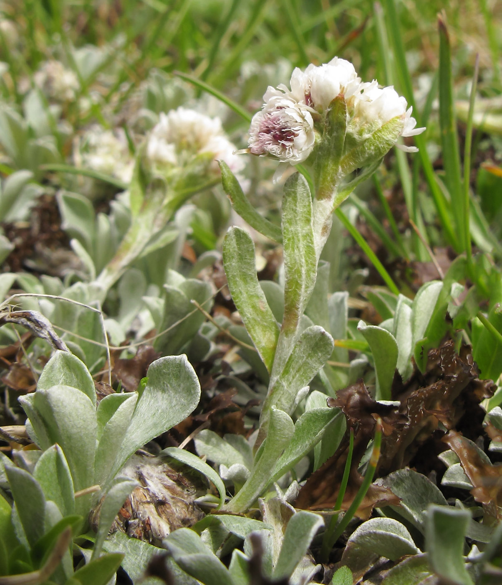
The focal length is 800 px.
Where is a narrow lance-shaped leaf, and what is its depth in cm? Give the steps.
Position in the image: (295, 264)
Edge pixels: (272, 383), (302, 176)
Size in pixels = sqrt((302 - 272)^2 + (383 - 176)^2) = 209 px
Actual size ≈ 2.6 cm
Distance from the camera = focal length * actual size / size in pixels = 800 * 2.6 / 209 = 10.0 cm
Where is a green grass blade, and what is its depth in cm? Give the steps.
Position in the image: (450, 133)
Edge pixels: (439, 16), (459, 249)
Size in pixels = sqrt((459 - 439)^2 + (249 - 16)^2) = 234 px
Actual size ≈ 4.0 cm
Distance from the camera = focal length * actual size / size in pixels = 800 * 4.0 / 234 = 13.7 cm
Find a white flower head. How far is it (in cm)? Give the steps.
Position in the image: (190, 140)
Edge pixels: (151, 133), (242, 158)
Size in pixels = sqrt((242 - 151)^2 + (158 - 133)^2) = 94 px
Actual size ≈ 1.7 cm
Distance from the camera = focal length * actual size / size in pixels = 800 * 1.7 / 94 = 14.5 cm
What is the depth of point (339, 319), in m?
0.123
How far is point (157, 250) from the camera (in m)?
0.142
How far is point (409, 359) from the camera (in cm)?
11.3
